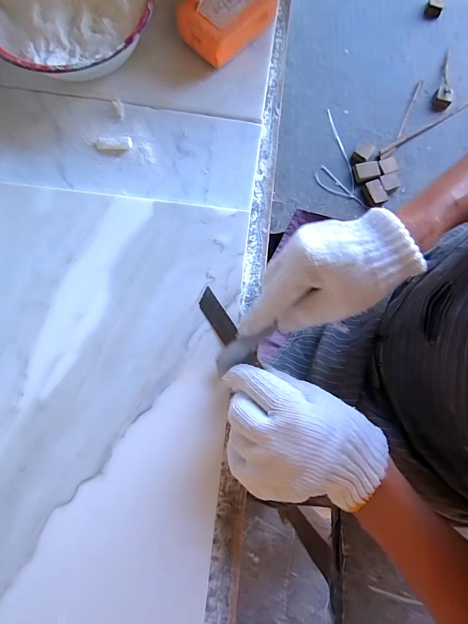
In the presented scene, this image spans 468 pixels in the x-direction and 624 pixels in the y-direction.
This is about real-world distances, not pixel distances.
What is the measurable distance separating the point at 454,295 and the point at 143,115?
1.172 ft

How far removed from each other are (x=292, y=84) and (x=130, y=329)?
52.69 inches

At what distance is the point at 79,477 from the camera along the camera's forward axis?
0.269 meters

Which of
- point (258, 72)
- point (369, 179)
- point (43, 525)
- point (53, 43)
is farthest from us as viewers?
point (369, 179)

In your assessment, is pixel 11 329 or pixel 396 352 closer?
pixel 11 329

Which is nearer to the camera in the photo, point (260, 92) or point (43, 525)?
point (43, 525)

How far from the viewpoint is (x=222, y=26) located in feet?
1.012

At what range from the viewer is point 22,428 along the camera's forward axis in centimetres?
27.5

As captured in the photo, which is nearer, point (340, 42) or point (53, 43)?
point (53, 43)

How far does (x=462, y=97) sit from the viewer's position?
3.731ft

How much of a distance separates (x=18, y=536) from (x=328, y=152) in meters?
1.285

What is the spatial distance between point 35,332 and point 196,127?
0.838 ft

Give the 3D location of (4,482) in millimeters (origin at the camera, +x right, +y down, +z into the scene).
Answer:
(-190, 140, 270)

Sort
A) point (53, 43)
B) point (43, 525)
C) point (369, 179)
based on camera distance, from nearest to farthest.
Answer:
1. point (43, 525)
2. point (53, 43)
3. point (369, 179)

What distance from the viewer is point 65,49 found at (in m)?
0.294

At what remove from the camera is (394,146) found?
3.677 ft

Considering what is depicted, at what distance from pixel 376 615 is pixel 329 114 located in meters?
1.361

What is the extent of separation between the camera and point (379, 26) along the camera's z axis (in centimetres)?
113.8

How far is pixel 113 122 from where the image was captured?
1.070ft

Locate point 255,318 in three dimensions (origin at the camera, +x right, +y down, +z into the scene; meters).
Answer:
(0.018, 0.005, 0.259)

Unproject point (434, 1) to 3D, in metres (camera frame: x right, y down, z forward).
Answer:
(0.747, -1.162, 1.128)

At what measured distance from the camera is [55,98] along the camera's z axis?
1.083 ft

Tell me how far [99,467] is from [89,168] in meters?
0.280
